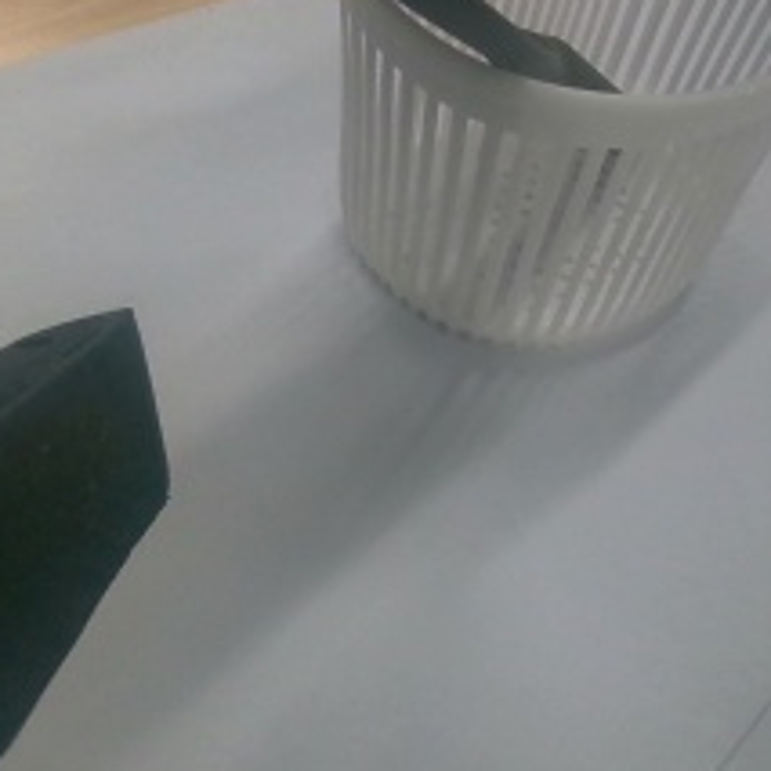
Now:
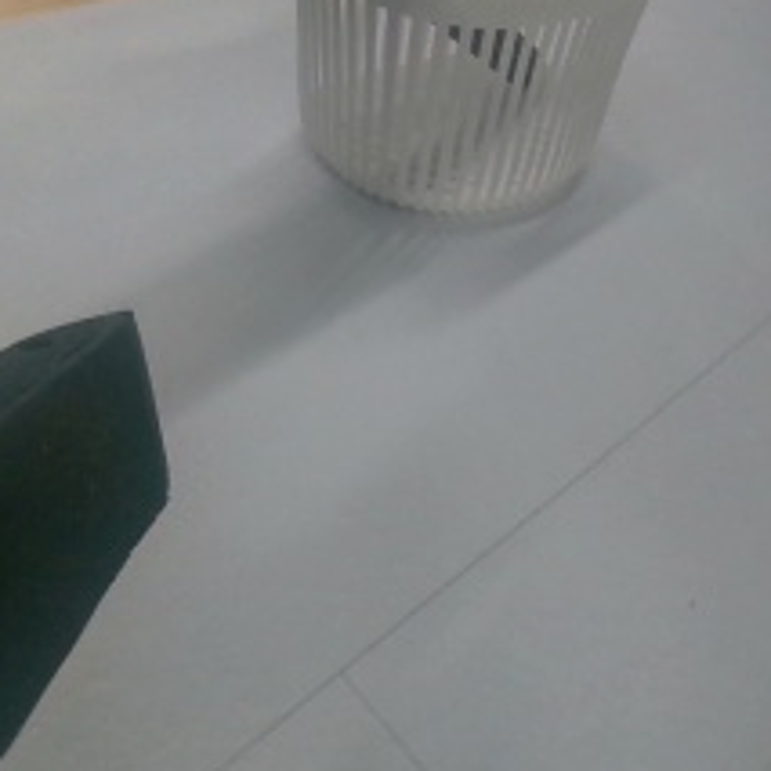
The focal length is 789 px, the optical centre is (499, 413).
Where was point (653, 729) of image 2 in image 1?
out of view
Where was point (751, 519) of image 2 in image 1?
out of view
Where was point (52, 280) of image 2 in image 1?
hidden
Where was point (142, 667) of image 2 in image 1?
out of view
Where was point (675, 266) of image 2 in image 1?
out of view
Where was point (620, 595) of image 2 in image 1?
out of view
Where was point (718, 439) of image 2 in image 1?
out of view
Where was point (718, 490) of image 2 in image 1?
out of view
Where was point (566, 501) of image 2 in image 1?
out of view
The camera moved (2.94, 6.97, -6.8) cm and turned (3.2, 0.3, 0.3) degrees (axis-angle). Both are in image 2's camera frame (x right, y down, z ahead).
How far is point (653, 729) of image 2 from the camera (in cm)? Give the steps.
Match in image 1: out of view, so can't triangulate
Depth ≈ 20.6 cm
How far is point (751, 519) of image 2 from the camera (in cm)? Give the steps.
Match in image 1: out of view, so can't triangulate
Depth ≈ 25.2 cm
